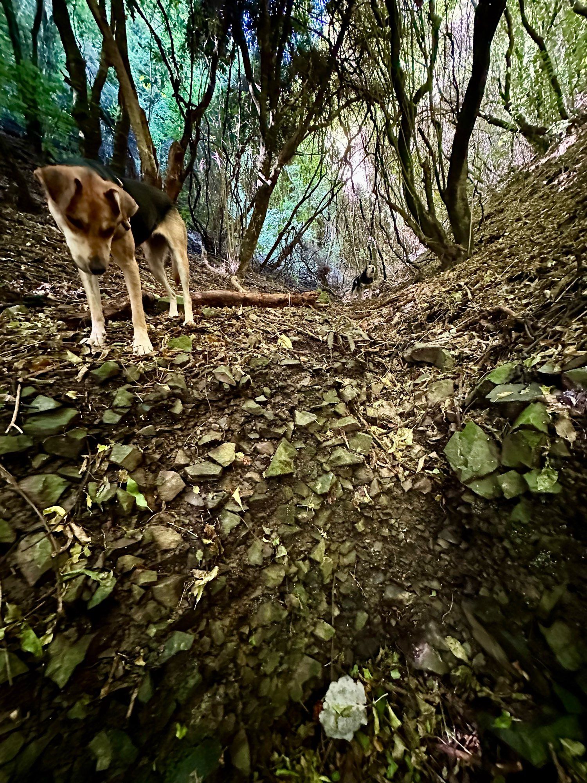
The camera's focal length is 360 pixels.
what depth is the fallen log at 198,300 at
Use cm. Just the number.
201.2
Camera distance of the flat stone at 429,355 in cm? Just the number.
155.9
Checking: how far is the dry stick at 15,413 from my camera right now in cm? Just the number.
102.5
